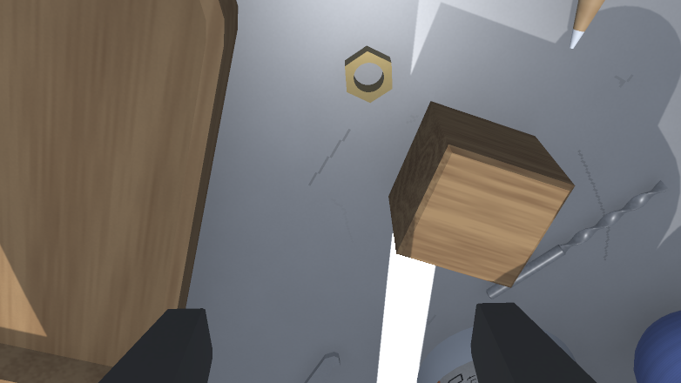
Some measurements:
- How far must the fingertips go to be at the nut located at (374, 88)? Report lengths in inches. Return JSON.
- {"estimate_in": 2.8}
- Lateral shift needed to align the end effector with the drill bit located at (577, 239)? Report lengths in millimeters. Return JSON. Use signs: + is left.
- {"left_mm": -79}
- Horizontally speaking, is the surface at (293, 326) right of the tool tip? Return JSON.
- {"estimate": false}
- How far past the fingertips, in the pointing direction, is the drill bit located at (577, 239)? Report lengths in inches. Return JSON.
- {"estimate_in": 2.6}
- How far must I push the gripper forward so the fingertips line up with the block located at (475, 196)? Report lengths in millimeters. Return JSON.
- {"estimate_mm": 36}
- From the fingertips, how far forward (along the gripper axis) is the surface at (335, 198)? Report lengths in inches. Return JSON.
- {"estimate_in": 2.8}
